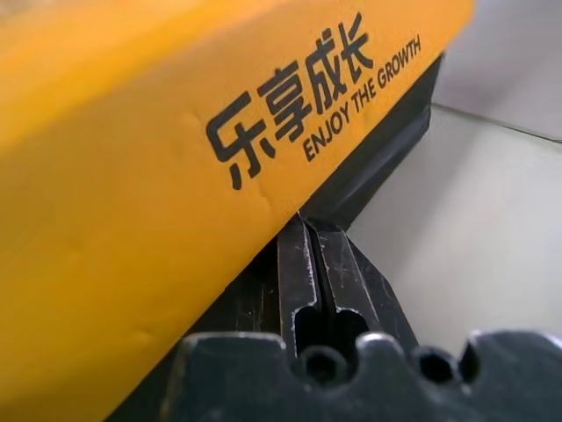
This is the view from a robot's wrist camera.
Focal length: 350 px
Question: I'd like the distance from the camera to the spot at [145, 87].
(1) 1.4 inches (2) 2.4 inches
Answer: (2)

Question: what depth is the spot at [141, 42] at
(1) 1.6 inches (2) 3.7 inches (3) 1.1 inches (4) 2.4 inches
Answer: (4)

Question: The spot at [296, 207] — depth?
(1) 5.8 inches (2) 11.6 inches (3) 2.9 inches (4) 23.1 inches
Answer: (3)

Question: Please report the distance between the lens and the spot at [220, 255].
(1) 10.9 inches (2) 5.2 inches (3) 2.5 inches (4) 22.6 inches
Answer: (3)

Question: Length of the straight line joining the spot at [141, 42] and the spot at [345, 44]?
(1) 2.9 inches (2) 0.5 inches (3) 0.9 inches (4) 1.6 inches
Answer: (4)

